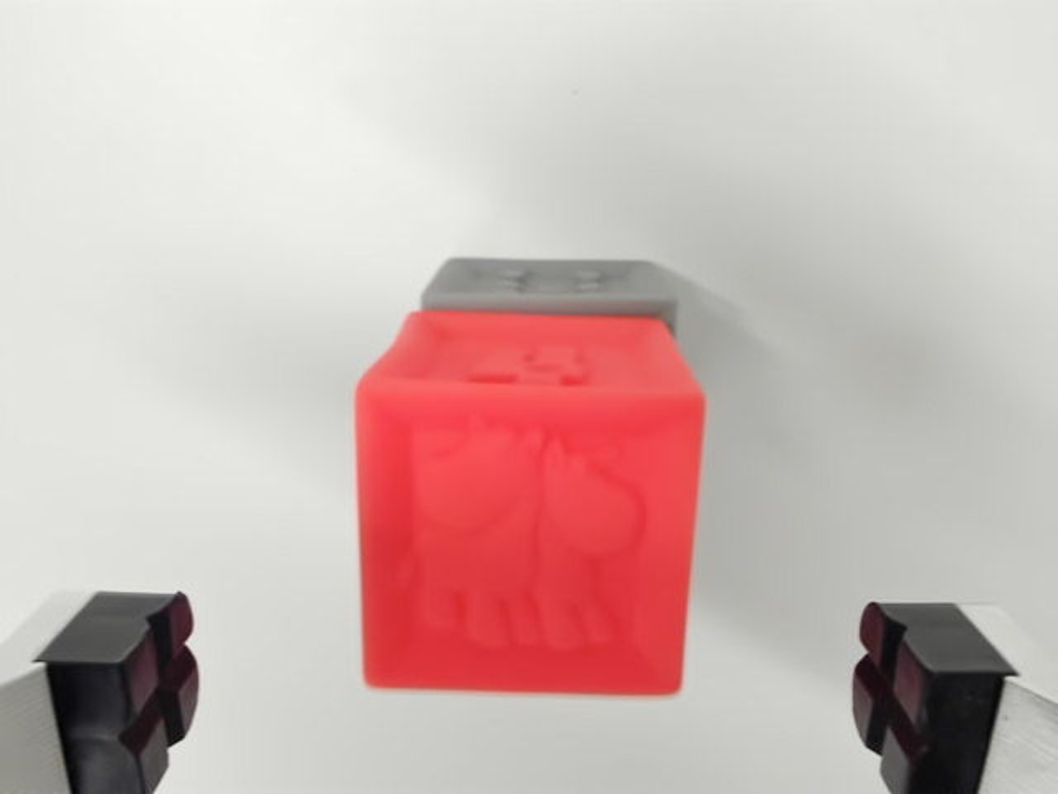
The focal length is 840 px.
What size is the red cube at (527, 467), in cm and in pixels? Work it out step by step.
Actual span ≈ 7.1 cm
Opposite edges: (521, 691), (532, 317)
Apparent span = √((532 − 521)² + (691 − 317)²) = 374 px
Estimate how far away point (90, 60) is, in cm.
21.4
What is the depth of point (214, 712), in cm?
26.8
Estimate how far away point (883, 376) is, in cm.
23.6
